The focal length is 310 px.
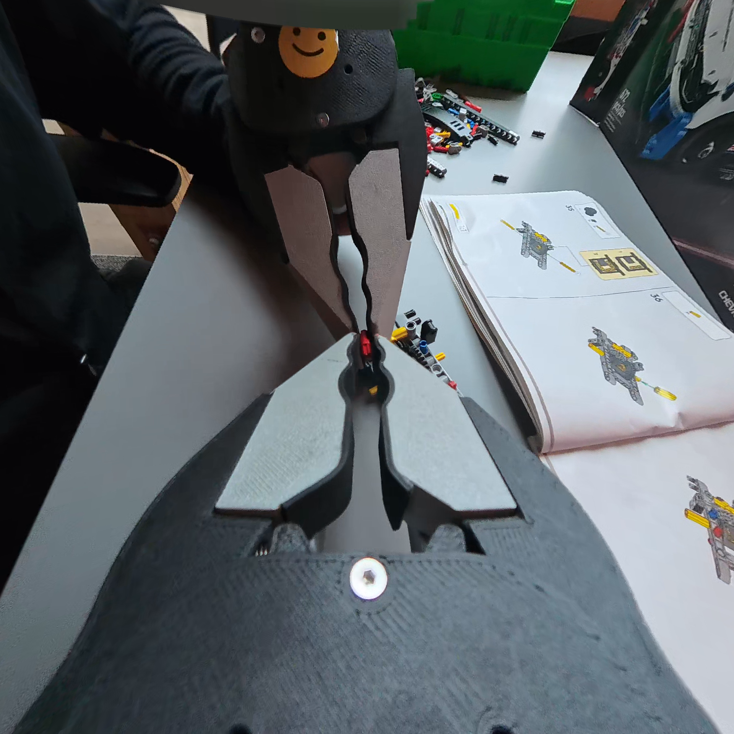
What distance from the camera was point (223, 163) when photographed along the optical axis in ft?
0.891

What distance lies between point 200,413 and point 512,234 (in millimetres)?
303

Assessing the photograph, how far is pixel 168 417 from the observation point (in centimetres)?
18.3

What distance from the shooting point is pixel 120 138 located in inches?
11.83

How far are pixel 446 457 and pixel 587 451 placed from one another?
0.549ft

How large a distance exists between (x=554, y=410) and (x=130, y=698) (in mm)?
208

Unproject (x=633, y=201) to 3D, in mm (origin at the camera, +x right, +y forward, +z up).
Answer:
(300, 346, 186)

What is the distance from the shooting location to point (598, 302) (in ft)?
0.838

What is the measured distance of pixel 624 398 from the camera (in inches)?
7.97

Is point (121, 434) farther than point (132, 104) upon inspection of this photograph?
No

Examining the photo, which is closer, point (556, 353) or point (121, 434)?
point (121, 434)

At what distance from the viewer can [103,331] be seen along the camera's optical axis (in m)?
0.261

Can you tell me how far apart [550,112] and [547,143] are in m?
0.097

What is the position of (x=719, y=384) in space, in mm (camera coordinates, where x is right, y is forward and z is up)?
(243, 212, -12)

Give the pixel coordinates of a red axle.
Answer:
[364,344]

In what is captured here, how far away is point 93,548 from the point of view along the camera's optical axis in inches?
5.84

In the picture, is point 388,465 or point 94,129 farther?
point 94,129

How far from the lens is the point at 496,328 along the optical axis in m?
0.218
